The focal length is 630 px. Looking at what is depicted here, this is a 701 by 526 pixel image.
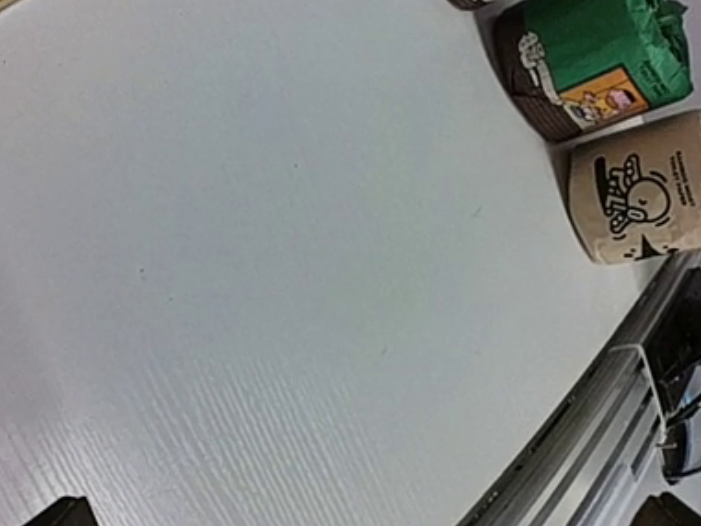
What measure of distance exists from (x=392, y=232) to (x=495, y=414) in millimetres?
129

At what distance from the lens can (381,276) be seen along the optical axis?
12.58 inches

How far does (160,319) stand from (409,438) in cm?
14.5

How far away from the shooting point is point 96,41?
0.769 ft

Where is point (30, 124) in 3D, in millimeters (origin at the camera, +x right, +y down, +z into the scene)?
(-121, -50, 211)

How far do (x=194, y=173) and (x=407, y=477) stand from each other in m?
0.180

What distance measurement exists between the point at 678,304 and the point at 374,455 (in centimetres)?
40.9

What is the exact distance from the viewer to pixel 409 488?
0.996 ft

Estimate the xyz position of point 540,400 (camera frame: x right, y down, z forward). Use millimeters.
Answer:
(125, 92, 397)

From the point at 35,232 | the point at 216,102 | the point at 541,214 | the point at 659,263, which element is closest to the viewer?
the point at 35,232

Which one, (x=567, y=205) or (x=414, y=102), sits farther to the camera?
(x=567, y=205)

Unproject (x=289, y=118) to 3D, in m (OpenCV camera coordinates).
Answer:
(-0.030, -0.070, 0.298)

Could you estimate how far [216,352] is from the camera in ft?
0.816

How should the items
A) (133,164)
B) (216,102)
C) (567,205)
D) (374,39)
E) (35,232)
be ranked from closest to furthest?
(35,232)
(133,164)
(216,102)
(374,39)
(567,205)

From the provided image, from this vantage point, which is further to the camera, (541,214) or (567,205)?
(567,205)

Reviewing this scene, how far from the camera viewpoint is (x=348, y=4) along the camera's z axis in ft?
1.128

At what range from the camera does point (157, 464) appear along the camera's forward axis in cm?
22.2

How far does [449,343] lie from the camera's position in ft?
1.132

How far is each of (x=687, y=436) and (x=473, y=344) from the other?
330 mm

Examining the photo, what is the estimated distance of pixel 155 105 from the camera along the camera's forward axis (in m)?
0.249

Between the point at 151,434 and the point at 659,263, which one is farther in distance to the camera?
the point at 659,263

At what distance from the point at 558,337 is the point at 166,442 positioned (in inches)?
11.59

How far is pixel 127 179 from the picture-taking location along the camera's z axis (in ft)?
0.773
